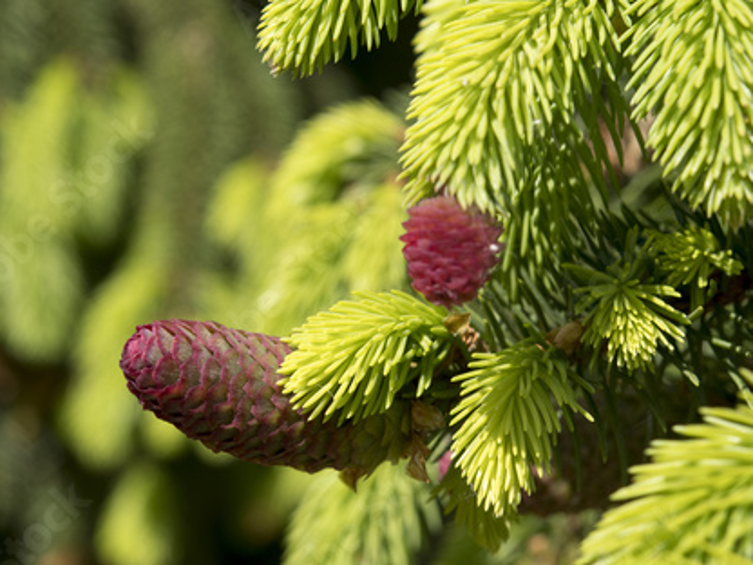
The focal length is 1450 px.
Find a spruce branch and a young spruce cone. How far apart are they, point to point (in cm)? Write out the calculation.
Spruce branch: at (364, 355), depth: about 28.6 cm
Young spruce cone: at (252, 401), depth: about 29.2 cm
Gap in the image plane: about 2.4 cm
Depth gap = 29.2 - 28.6 = 0.6 cm
Distance = sqrt(gap in the image plane^2 + depth gap^2) = sqrt(2.4^2 + 0.6^2) = 2.5 cm
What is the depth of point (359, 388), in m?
0.291
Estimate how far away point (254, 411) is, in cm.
29.2
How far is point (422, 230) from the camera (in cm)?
31.0
